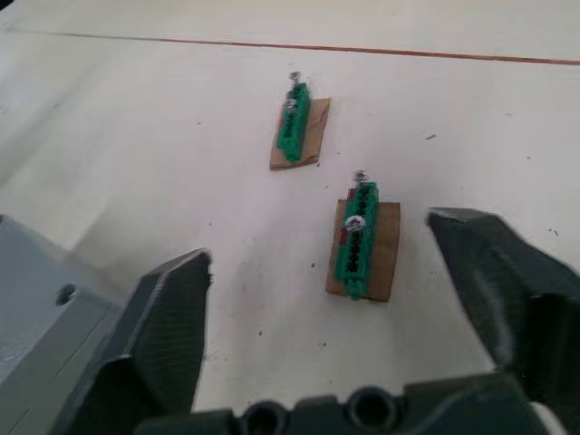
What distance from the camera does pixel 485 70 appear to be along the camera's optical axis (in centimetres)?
17.3

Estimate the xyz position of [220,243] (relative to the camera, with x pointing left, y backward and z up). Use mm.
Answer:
(32, -163, -13)

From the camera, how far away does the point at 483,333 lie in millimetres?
76

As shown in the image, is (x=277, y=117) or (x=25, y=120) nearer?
(x=277, y=117)

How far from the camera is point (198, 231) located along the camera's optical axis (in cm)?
17.2

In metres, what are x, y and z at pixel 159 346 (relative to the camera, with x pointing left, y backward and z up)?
(0.026, -0.070, -0.026)

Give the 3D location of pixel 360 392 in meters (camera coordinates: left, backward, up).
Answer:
(-0.012, -0.061, -0.031)

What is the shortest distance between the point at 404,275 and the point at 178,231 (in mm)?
109

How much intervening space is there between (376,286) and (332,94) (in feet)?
0.374

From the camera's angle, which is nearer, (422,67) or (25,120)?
(422,67)

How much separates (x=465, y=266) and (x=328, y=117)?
0.124 meters

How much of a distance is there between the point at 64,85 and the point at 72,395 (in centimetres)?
32.9

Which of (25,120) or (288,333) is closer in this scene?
(288,333)

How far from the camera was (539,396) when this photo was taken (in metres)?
0.064

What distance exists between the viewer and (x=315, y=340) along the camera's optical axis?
126 millimetres

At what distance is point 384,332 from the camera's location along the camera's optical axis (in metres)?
0.120

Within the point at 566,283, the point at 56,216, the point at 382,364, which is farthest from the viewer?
the point at 56,216

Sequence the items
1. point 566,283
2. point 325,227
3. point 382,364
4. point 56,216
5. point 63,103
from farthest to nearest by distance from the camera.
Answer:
point 63,103 > point 56,216 > point 325,227 > point 382,364 > point 566,283

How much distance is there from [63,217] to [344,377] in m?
0.191

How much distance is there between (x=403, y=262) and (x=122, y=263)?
0.445 ft

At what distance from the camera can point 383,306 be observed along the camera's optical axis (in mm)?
125

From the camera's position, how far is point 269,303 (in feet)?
0.455

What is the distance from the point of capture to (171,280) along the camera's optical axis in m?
0.080
